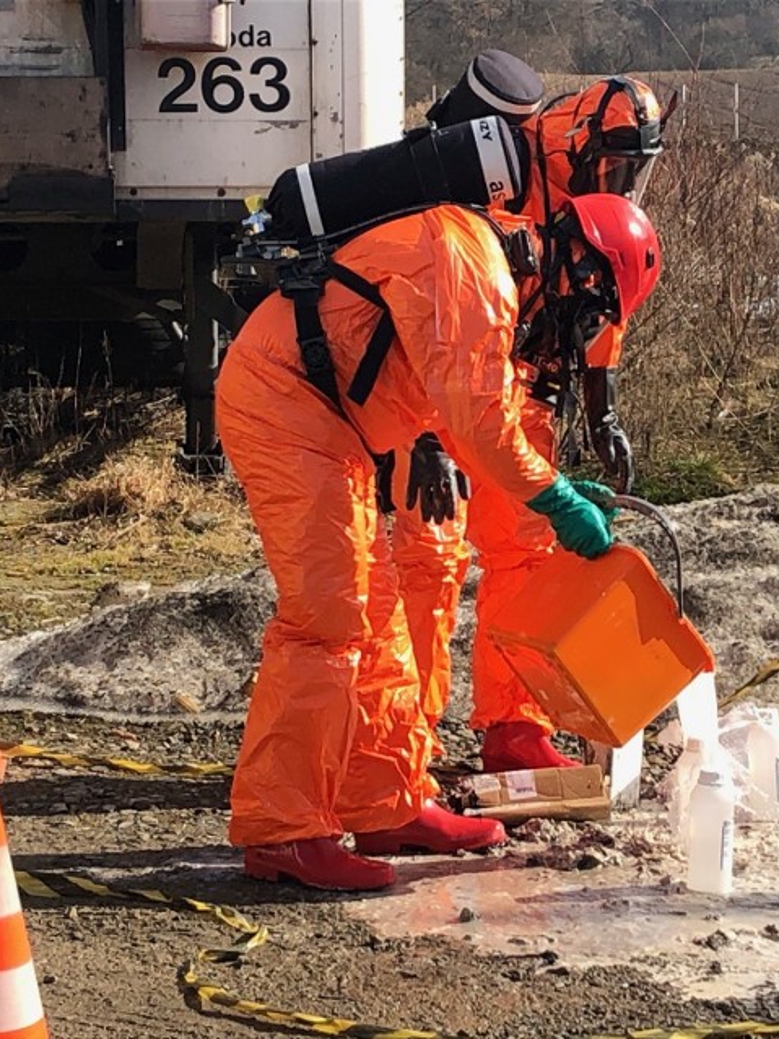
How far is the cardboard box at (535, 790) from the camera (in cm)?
482.4
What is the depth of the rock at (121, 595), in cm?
748.4
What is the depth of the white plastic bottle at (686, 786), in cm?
473.0
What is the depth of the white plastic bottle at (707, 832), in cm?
432.8
